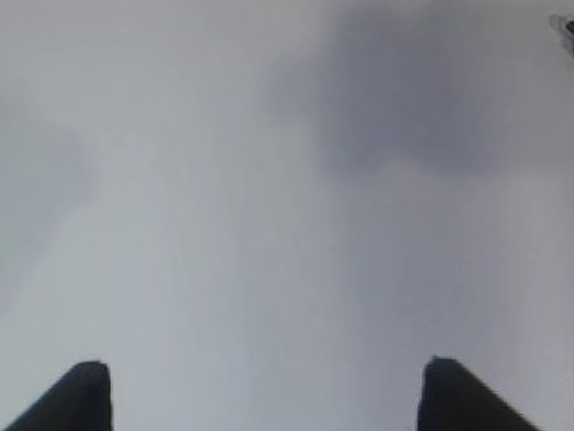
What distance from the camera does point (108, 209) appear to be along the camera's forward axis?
0.917ft

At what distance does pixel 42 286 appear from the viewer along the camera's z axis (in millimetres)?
277

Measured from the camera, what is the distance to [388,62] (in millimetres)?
290

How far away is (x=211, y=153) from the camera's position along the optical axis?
0.283 metres

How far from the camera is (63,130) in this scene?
10.95 inches

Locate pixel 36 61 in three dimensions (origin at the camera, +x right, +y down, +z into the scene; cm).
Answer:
(-9.9, -6.1, 27.7)

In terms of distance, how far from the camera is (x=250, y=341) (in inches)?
11.19

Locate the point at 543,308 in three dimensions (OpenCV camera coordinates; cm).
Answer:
(10.4, 3.8, 29.6)

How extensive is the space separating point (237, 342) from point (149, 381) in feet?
0.126

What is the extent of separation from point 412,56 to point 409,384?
133 millimetres

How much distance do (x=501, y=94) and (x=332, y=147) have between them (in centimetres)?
7.3

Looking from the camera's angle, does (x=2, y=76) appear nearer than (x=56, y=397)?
No

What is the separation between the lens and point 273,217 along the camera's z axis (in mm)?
285

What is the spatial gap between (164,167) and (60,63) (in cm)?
5.8

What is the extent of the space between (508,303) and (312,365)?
84 millimetres

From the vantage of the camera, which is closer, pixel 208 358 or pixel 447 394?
pixel 447 394

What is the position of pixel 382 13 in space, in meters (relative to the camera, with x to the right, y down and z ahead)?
(0.038, -0.082, 0.290)

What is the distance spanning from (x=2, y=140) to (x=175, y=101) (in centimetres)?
7.0

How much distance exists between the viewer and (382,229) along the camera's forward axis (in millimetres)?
290

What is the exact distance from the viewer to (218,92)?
0.284 metres

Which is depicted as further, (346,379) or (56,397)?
(346,379)
